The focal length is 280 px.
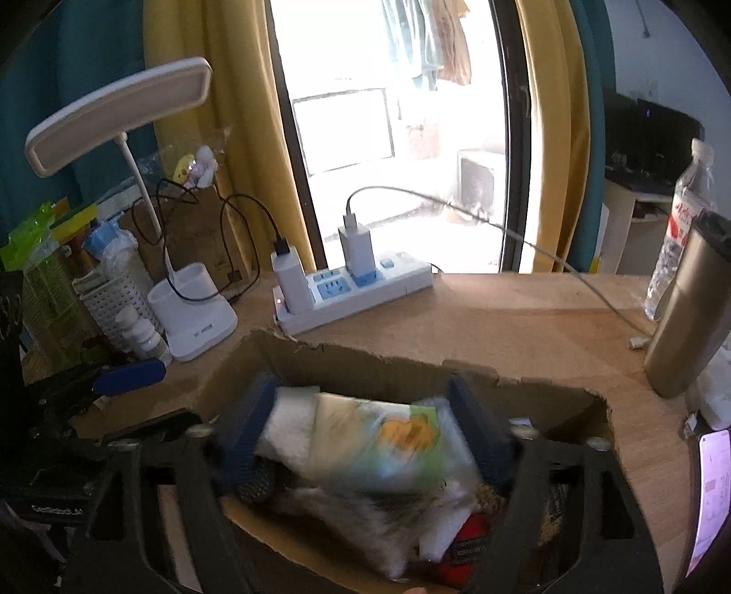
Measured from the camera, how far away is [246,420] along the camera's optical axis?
0.080 metres

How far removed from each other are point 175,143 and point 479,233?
170.9cm

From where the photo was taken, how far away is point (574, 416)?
0.424 ft

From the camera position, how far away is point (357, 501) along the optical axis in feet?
0.361

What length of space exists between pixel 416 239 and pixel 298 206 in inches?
58.32

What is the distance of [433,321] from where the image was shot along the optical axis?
292 mm

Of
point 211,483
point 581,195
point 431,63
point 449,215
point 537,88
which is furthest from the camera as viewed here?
point 449,215

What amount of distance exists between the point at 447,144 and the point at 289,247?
1402 millimetres

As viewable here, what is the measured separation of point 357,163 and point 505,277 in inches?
59.42

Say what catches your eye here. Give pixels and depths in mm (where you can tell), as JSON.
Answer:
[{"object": "torn cardboard box", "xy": [366, 365], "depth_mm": 181}, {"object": "steel tumbler", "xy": [685, 315]}, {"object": "blurred yellow-green tissue pack", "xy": [389, 438], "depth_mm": 123}, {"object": "white power strip", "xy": [357, 287], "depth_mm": 316}]

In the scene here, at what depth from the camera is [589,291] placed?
0.272 m

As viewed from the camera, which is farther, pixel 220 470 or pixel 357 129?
pixel 357 129

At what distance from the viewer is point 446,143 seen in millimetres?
1318

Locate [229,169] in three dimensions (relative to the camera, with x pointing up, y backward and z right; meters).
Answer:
(0.218, -0.401, -0.222)

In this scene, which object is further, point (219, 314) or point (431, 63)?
point (431, 63)

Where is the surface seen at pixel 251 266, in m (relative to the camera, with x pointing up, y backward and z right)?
(0.051, -0.419, -0.173)

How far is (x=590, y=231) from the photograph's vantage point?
70.9 centimetres

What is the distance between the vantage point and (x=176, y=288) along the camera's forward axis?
29.6 centimetres
